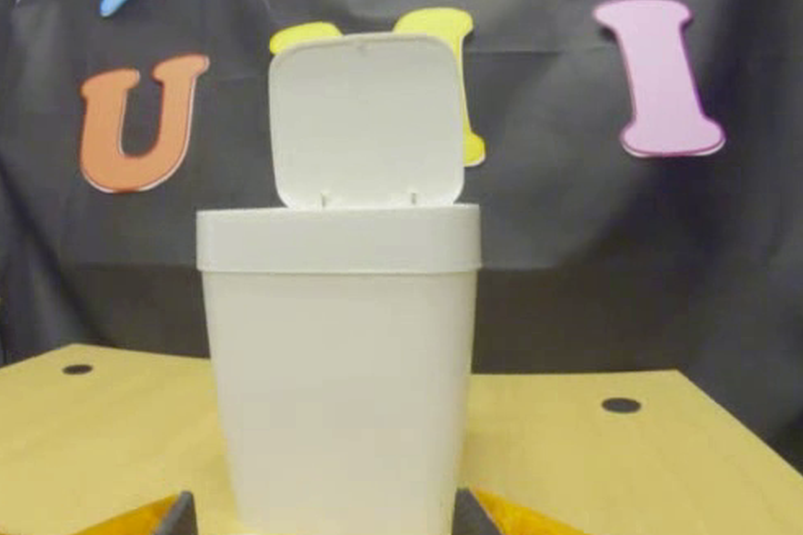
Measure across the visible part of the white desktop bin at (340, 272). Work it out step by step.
Actual size ≈ 18.4 cm
Edges: (205, 289), (475, 289)
Size in the image = 475 - 205 = 270 px
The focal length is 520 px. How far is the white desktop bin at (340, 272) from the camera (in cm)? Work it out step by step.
Depth = focal length · actual size / size in the image = 520 · 18.4 / 270 = 35.4 cm
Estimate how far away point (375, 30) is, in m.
0.802
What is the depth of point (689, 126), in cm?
61.7
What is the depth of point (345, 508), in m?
0.370
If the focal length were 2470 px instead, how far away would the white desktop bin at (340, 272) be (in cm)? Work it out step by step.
Depth = focal length · actual size / size in the image = 2470 · 18.4 / 270 = 168.3 cm
